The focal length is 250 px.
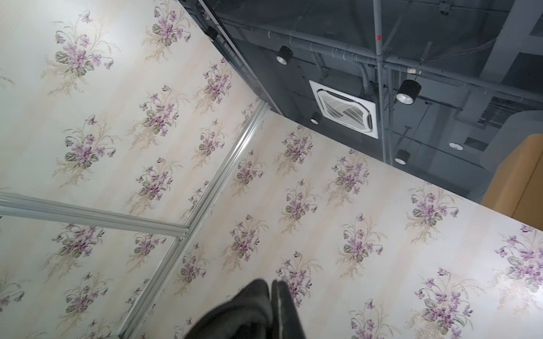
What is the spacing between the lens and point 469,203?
677 mm

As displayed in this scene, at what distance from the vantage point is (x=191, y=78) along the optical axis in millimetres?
755

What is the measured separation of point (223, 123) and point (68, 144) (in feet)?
1.473

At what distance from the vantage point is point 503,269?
0.615 m

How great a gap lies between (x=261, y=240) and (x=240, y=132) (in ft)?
1.267

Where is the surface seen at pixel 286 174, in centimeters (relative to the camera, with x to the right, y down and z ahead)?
(5.3, 1.4, 91.0)

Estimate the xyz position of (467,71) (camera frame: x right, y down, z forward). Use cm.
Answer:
(170.0, -80.1, 215.4)

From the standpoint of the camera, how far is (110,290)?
2.781 ft

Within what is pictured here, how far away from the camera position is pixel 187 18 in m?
0.674

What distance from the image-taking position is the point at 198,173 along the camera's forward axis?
919 mm

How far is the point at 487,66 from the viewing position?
1.917 m

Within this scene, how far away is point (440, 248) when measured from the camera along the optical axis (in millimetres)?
678

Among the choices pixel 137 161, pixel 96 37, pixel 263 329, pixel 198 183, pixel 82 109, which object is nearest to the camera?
pixel 263 329

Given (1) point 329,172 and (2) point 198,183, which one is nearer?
(1) point 329,172

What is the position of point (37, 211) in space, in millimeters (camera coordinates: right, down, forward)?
(-498, 81, 547)

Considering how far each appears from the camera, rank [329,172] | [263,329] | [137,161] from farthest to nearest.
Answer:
[329,172], [137,161], [263,329]

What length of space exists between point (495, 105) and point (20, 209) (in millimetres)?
2994

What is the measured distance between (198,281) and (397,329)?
0.628 m

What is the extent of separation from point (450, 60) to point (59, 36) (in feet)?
9.059

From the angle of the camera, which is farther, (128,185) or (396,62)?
(396,62)

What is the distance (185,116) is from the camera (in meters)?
0.791

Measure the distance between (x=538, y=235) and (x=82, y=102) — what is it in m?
1.094

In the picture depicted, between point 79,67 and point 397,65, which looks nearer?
point 79,67
